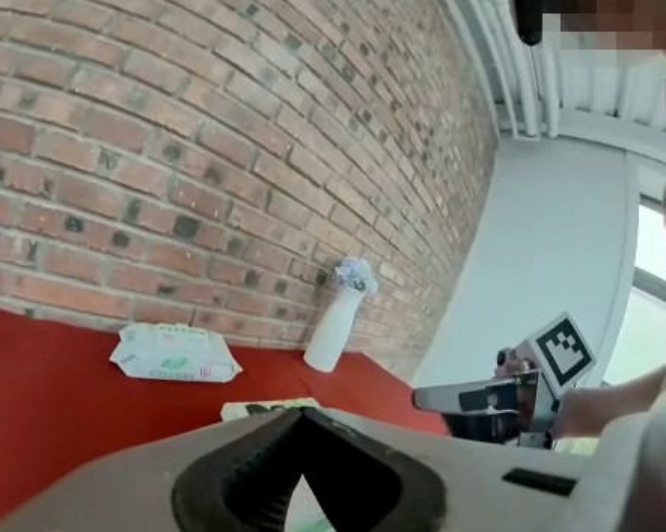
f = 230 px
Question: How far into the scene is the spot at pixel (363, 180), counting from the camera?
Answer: about 66.1 cm

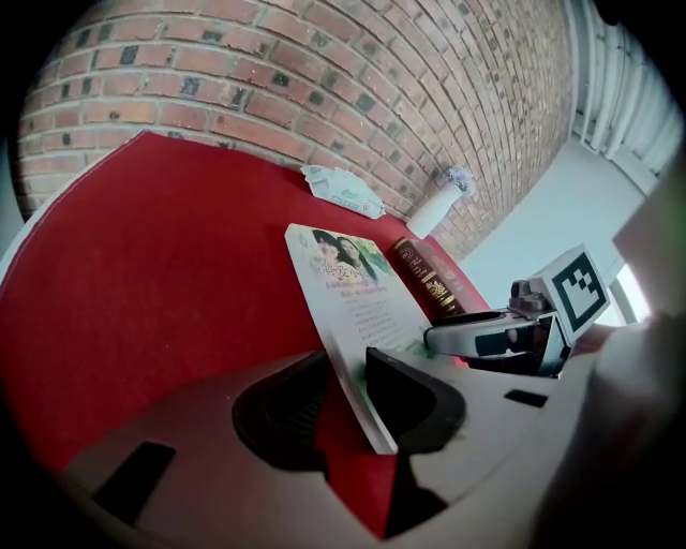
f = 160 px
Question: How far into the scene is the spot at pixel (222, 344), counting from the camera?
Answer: about 7.8 cm

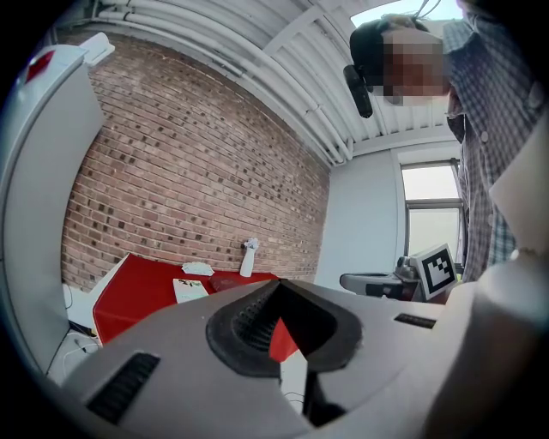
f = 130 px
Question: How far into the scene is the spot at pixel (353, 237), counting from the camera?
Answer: about 165.5 cm

